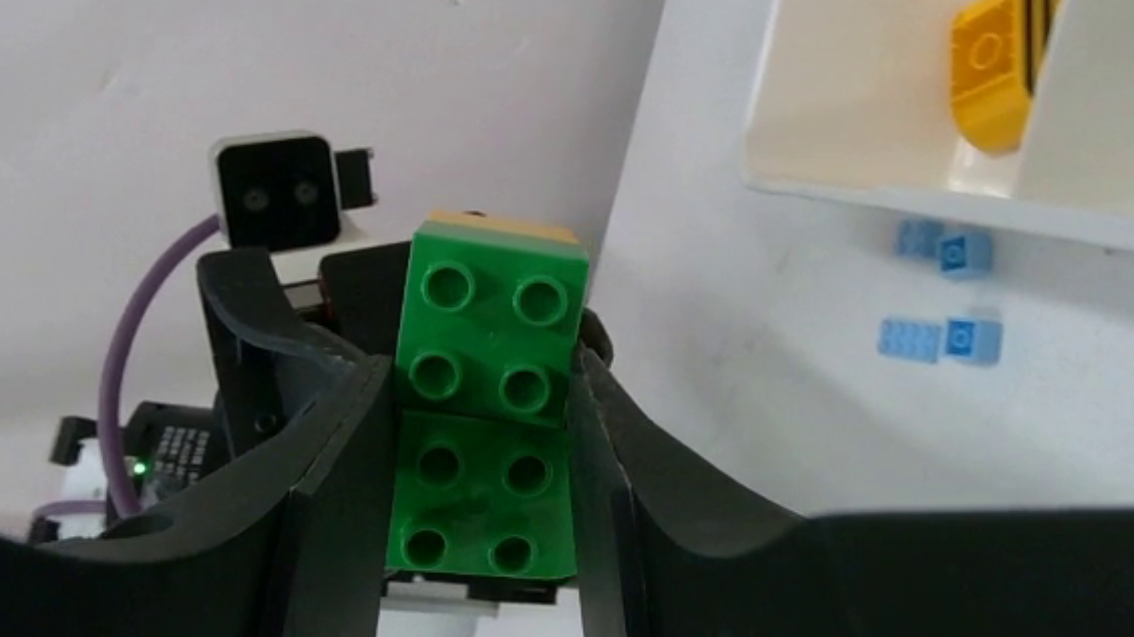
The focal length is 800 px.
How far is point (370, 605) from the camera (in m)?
0.114
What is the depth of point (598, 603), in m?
0.100
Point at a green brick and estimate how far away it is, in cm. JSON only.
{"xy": [483, 485], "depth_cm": 14.1}
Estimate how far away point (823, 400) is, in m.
0.382
